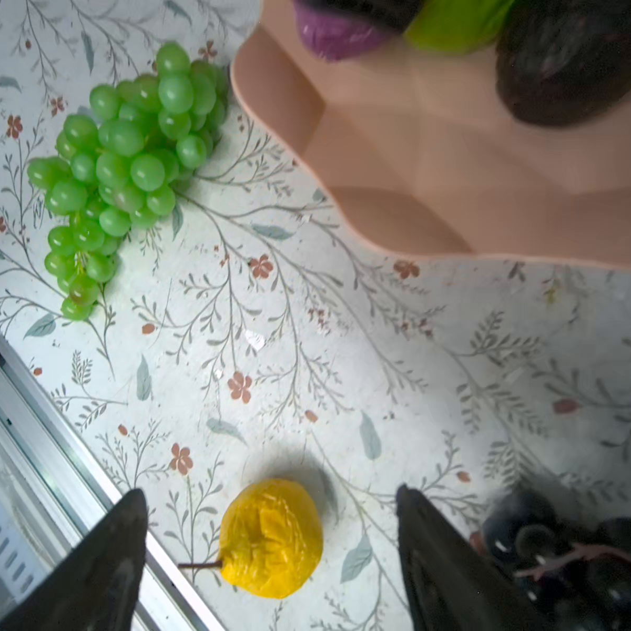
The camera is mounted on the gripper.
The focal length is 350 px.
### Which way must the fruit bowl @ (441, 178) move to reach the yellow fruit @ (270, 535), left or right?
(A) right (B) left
B

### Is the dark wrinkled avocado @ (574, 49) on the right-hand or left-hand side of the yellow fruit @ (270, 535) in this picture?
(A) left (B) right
B

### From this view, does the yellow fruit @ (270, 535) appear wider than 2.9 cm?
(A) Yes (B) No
A

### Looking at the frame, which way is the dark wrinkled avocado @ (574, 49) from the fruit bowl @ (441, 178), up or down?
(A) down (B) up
B

